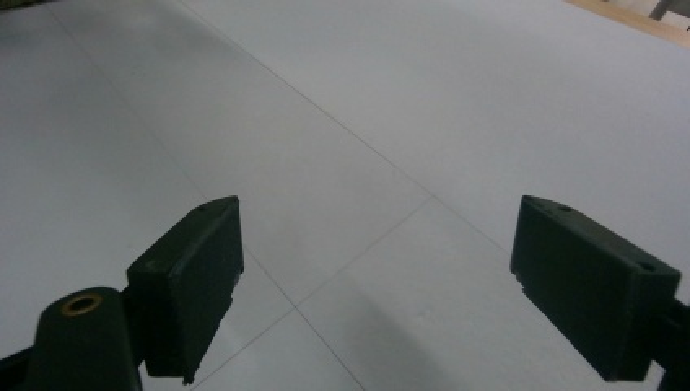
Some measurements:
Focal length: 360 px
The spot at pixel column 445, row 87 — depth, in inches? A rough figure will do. Its depth is about 10 in.
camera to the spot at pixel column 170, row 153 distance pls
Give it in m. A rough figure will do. I'd estimate 0.20 m.
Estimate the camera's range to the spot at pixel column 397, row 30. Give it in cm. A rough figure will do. It's roughly 30 cm from the lens.
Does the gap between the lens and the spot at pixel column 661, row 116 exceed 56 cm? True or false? false
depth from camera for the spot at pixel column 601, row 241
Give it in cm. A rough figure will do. Roughly 7 cm.
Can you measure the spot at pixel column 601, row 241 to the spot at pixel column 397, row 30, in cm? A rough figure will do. 28 cm or so.
